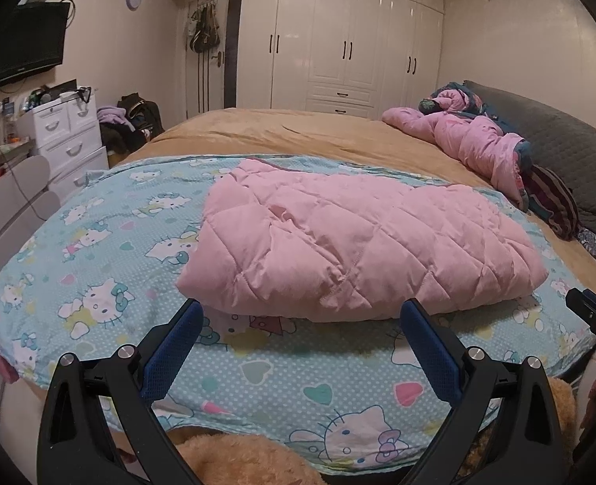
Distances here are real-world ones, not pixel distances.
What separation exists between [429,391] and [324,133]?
1095 mm

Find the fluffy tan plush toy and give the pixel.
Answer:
[241,465]

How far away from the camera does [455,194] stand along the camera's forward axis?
40.0 cm

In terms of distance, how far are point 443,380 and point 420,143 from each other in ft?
4.897

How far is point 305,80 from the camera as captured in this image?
223.0 cm

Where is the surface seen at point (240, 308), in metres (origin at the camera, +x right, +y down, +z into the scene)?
(-0.055, 0.064, 0.225)

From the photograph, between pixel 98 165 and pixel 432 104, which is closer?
pixel 98 165

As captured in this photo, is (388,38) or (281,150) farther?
(388,38)

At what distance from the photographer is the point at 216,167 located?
2.012ft

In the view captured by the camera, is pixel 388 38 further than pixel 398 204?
Yes

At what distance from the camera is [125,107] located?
4.843ft

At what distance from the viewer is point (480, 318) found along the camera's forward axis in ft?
0.899

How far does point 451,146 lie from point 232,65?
238.8 centimetres

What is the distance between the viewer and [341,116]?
1.586m

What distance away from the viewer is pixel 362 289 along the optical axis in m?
0.229

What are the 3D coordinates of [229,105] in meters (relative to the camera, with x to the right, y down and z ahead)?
(-0.809, -1.594, 2.445)

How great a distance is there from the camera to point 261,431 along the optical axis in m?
0.169

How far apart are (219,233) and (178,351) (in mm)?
162
